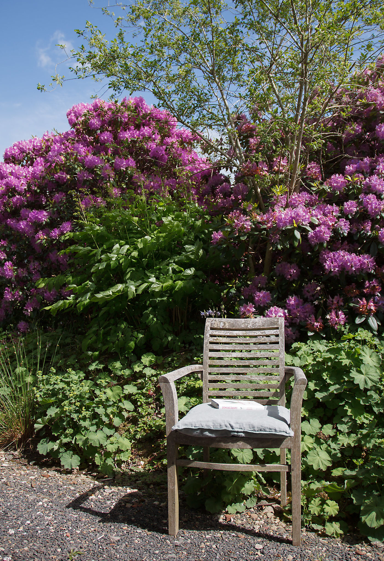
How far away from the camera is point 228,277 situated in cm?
440

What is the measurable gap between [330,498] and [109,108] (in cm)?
507

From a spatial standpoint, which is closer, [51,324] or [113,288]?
[113,288]

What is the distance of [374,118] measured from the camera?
4.02 m

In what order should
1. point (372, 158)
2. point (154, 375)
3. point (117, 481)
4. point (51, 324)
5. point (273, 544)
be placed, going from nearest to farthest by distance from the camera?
point (273, 544) < point (117, 481) < point (154, 375) < point (372, 158) < point (51, 324)

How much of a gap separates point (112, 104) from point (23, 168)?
1.54 metres

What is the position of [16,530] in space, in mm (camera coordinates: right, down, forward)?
(-882, 1256, 2072)

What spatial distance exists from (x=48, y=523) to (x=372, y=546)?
1.63m

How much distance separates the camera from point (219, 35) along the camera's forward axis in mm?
4098

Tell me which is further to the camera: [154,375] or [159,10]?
[159,10]

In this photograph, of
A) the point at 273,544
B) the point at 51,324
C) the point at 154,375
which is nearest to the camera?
the point at 273,544

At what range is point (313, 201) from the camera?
12.6 ft

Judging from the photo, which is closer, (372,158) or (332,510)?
(332,510)

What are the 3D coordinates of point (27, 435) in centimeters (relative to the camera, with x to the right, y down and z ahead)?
(-125, 117, 313)

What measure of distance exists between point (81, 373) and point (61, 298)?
2.26 m

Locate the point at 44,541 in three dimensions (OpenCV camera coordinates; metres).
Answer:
(-0.71, 1.26, 1.99)

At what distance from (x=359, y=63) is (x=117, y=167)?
303 cm

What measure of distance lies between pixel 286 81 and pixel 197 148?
1591 millimetres

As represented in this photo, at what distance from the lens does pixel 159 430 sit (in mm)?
3023

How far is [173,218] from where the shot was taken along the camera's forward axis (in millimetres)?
4047

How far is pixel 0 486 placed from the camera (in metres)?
2.56

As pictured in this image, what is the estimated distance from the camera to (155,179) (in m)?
5.17

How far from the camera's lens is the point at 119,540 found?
2020mm
